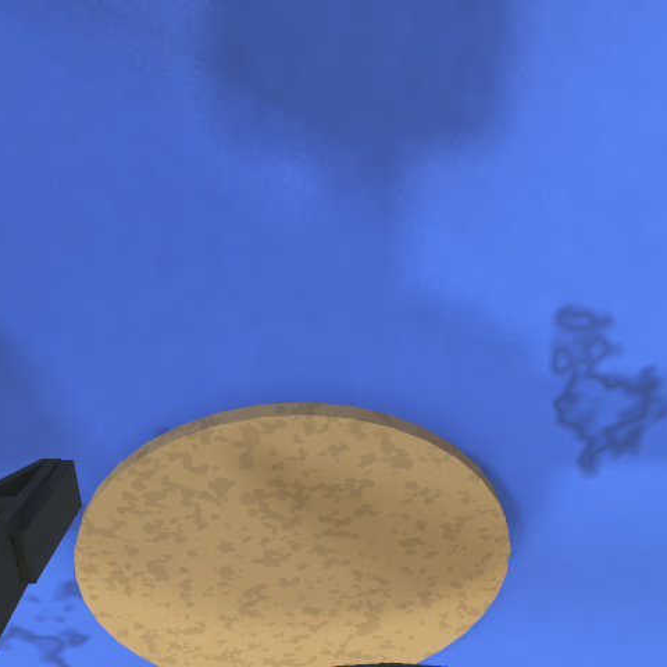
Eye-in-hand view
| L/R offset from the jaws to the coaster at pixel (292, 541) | Left by 2.3 cm |
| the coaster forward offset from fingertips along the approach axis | 3.7 cm |
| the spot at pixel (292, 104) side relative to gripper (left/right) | Left |
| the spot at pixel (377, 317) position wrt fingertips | Left by 0.3 cm, then up by 1.8 cm, then forward by 2.9 cm |
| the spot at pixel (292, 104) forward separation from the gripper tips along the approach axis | 1.8 cm |
